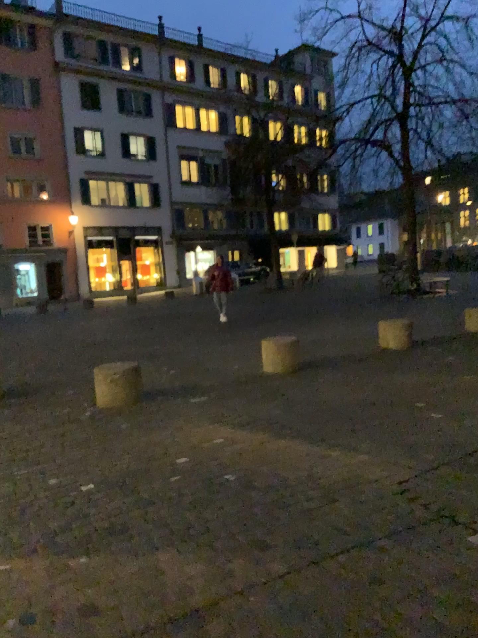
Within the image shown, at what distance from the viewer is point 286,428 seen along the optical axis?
14.4 ft

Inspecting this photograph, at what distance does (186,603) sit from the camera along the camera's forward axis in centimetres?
210

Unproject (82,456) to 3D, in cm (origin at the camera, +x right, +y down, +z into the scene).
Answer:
(-117, 108, 399)

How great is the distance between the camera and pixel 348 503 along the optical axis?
2.94 metres

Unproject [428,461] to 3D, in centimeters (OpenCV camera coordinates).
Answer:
(126, 99, 351)

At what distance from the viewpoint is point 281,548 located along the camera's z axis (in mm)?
2475

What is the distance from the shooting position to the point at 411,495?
300 centimetres

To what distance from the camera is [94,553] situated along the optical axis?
2559mm

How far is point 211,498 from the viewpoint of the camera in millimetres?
3070

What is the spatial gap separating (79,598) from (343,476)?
175 centimetres

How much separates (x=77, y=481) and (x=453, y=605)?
240 centimetres

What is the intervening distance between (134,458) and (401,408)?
2.42 metres

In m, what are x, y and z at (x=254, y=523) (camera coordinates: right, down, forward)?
(0.08, 1.09, 2.74)

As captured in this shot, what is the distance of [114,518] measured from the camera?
2.90 metres

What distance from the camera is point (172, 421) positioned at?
4746 mm
